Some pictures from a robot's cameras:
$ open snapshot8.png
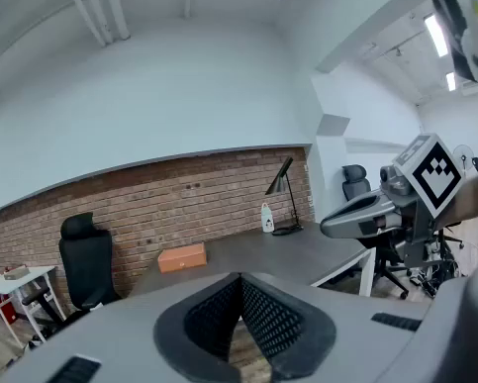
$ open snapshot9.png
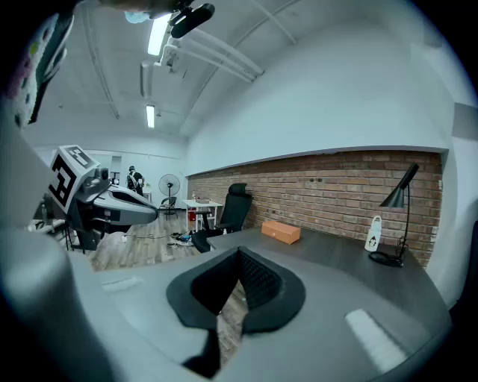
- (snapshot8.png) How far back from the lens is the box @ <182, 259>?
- 71.4 centimetres
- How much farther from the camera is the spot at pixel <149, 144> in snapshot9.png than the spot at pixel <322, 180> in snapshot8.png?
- 202.7 centimetres
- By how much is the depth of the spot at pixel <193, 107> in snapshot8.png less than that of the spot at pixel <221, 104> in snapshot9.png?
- 102.5 centimetres
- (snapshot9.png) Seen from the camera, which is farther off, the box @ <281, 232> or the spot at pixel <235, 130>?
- the spot at pixel <235, 130>
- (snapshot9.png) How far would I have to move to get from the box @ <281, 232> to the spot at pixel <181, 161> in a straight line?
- 442.4 centimetres
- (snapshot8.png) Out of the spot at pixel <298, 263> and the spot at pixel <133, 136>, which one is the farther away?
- the spot at pixel <133, 136>
